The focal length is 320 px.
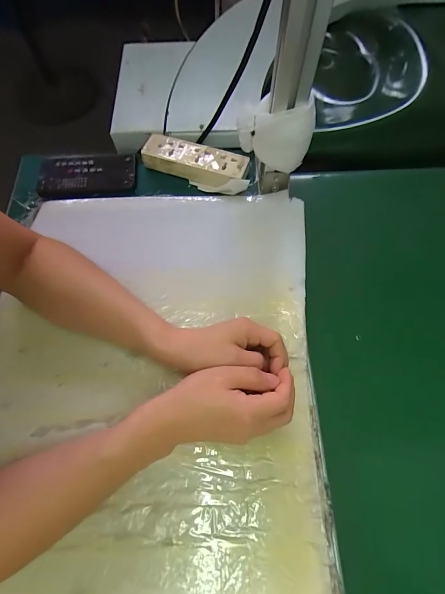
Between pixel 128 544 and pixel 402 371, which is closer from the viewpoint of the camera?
pixel 128 544

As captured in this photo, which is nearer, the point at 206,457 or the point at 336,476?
the point at 206,457

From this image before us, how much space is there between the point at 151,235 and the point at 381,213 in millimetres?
417

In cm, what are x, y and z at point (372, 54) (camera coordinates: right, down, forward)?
(31.2, -50.5, 66.4)

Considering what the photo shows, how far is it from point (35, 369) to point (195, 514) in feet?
0.847

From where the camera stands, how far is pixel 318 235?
2.122 ft

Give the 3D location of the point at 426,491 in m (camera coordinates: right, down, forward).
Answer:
(0.406, 0.387, 0.636)

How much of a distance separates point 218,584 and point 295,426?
0.169 metres

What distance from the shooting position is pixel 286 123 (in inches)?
15.47

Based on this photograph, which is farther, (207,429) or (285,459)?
(285,459)

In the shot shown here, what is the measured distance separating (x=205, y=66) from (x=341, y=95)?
0.297m

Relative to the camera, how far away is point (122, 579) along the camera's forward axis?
0.318 meters

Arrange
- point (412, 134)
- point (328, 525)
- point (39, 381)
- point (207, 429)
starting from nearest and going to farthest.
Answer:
point (207, 429), point (328, 525), point (39, 381), point (412, 134)

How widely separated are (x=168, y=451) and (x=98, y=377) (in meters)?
0.140

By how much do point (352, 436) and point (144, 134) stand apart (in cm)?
75.6

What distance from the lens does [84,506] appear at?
30.7cm

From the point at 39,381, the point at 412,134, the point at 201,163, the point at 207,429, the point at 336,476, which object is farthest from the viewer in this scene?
the point at 336,476

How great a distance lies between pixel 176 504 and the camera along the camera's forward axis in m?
0.343

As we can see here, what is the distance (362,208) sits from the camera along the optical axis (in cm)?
59.0

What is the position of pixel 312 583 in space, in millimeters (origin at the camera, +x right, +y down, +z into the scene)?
(87, 278, 310)

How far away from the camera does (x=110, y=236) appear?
1.727 feet

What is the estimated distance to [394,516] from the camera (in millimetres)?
636

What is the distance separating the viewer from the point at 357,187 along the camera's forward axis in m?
0.567
